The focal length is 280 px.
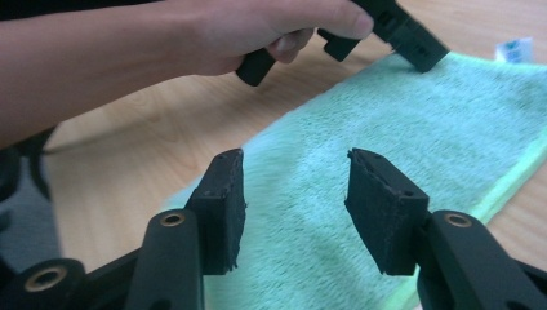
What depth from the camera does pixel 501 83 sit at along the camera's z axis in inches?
7.36

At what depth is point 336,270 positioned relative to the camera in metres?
0.136

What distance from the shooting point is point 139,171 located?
21.5 centimetres

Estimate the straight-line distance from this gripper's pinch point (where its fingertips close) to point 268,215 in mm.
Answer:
58

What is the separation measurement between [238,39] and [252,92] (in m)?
0.075

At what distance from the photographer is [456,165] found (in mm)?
160

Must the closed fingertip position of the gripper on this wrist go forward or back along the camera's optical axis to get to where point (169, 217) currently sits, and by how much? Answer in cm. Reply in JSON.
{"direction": "back", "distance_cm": 4.2}

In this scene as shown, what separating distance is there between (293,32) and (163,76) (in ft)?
0.330

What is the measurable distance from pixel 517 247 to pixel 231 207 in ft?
0.454

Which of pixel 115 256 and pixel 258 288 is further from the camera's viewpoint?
pixel 115 256

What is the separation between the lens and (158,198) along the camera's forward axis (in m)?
0.193

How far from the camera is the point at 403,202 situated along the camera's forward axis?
71 millimetres

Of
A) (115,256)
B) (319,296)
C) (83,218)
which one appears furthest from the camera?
(83,218)

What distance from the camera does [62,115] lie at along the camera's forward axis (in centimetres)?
20.6

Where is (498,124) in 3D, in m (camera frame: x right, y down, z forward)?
(0.140, -0.019, 0.171)

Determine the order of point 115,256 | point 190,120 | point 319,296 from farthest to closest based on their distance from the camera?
point 190,120
point 115,256
point 319,296

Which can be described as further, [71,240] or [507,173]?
[71,240]

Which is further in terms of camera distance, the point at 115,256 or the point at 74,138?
the point at 74,138

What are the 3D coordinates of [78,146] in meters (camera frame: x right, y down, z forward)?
(-0.177, -0.008, 0.253)

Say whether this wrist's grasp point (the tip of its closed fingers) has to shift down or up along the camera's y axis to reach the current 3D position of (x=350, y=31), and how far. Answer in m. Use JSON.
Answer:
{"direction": "up", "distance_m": 0.084}

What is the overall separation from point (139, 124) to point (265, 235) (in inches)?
6.73

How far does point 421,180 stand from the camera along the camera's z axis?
159mm

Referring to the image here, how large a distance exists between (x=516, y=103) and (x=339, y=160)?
0.117 m

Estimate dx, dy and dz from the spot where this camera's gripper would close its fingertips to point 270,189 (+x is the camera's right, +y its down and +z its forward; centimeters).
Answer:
(-1.0, 1.2, 6.1)

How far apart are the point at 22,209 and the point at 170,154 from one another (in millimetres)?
1349

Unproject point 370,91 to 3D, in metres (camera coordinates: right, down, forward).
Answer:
(0.074, -0.049, 0.211)

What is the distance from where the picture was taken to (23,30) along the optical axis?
0.175 m
